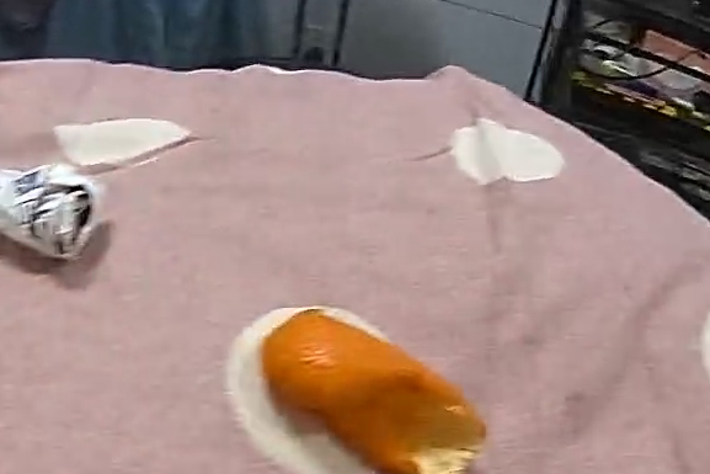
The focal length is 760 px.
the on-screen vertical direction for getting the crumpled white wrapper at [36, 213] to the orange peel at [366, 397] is down
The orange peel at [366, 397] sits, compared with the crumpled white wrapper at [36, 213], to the right in the photo.
